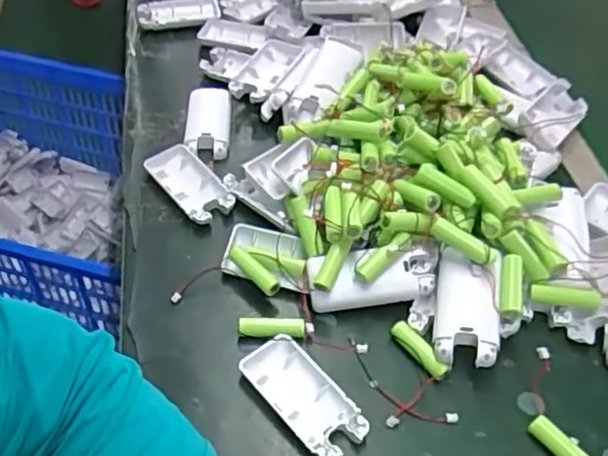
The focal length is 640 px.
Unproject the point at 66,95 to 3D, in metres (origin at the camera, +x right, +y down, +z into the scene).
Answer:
(-0.527, -0.296, 1.386)

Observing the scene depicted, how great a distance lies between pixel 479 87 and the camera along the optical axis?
0.644 m

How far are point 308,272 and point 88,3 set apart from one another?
243.0cm

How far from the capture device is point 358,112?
23.00 inches

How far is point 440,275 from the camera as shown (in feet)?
1.638

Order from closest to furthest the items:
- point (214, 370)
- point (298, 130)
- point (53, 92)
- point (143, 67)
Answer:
point (214, 370)
point (298, 130)
point (143, 67)
point (53, 92)

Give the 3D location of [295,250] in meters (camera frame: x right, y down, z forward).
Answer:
(-0.007, 0.019, 0.526)

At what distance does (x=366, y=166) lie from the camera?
524mm

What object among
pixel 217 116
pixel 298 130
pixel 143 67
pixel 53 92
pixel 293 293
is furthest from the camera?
pixel 53 92

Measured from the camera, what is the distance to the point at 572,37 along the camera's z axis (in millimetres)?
938

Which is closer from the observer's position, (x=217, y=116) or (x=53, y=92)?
(x=217, y=116)

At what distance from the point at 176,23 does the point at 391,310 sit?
0.480m

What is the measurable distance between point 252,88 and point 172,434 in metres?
0.416

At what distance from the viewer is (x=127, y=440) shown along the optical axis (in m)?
0.330

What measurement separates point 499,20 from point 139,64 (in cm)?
42.7

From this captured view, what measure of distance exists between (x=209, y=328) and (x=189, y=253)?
0.076 metres

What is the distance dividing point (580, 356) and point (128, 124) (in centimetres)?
46.4

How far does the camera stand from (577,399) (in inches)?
18.35

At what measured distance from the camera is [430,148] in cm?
53.3

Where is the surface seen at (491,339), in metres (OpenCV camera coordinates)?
(0.129, 0.078, 0.455)

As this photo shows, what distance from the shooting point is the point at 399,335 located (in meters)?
0.486

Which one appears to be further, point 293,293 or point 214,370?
point 293,293

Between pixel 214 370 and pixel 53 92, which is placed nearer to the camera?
pixel 214 370
